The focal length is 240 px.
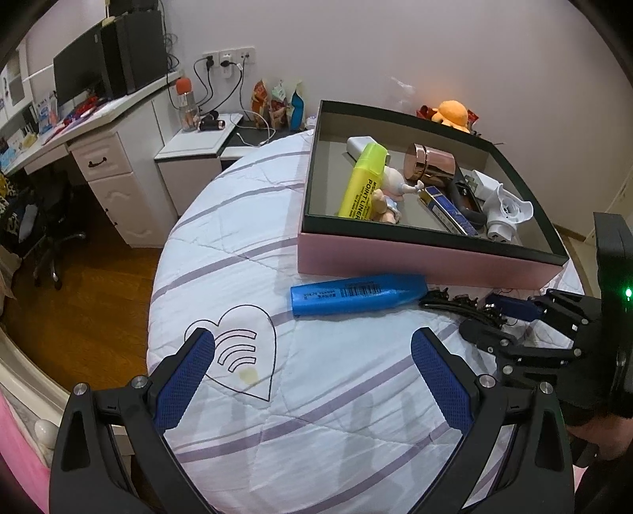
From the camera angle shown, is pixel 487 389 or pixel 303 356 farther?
pixel 303 356

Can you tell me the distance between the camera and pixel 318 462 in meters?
0.107

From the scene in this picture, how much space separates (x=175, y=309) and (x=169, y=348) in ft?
0.098

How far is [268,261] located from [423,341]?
12.9 centimetres

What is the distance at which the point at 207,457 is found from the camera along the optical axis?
0.337ft

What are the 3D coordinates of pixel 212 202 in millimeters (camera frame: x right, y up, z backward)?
(-99, 58, -226)

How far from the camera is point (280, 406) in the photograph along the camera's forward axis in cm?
12.8

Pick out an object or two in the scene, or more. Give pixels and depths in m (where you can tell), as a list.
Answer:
- yellow highlighter [362, 182]: 0.178 m
- clip [451, 306]: 0.170 m
- desk [107, 158]
- blue marker [356, 294]: 0.164 m
- pink box [415, 261]: 0.162 m

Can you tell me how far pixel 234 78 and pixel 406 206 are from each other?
107.4cm

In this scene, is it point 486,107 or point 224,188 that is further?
point 486,107

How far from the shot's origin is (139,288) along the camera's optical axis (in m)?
0.932

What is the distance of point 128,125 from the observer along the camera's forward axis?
1.889 feet

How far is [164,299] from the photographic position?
163mm

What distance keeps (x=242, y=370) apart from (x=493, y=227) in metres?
0.270

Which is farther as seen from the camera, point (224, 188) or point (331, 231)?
point (224, 188)

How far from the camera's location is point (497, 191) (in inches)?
7.54

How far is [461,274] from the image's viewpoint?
6.71 inches

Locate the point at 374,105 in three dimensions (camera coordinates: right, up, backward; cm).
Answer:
(29.4, 71.7, -93.6)
